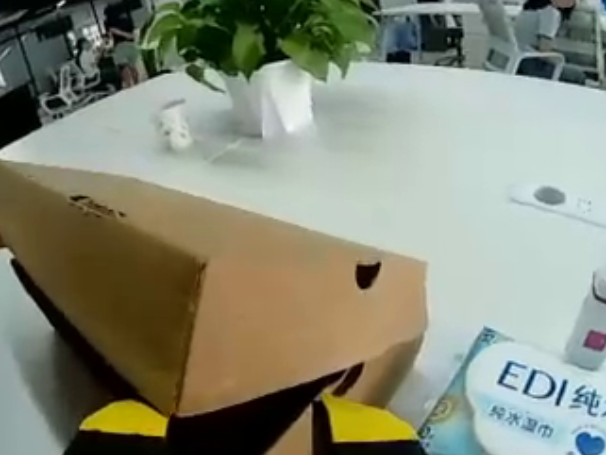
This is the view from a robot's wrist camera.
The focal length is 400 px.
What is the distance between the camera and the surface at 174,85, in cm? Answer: 135.5
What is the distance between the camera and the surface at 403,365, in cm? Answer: 22.8
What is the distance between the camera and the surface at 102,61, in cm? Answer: 465.9
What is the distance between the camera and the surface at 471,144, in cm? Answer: 54.1
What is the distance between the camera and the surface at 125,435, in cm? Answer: 7.8
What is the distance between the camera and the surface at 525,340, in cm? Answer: 25.5
